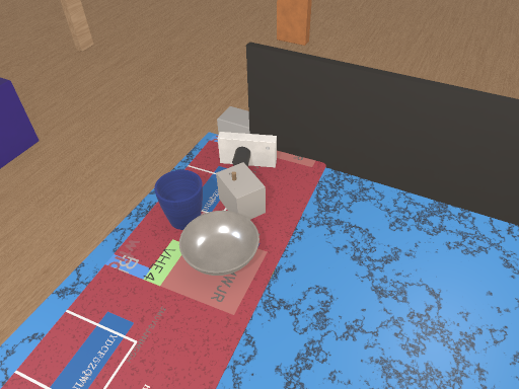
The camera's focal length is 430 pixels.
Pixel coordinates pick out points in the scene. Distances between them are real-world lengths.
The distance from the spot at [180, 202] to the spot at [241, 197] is 4 in.
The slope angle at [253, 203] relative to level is 90 degrees.
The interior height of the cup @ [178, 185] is 3 in.
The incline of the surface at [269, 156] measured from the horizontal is 90 degrees.
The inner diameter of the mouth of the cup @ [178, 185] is 3 in.
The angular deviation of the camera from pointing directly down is 45 degrees.
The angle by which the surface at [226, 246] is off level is 0 degrees.
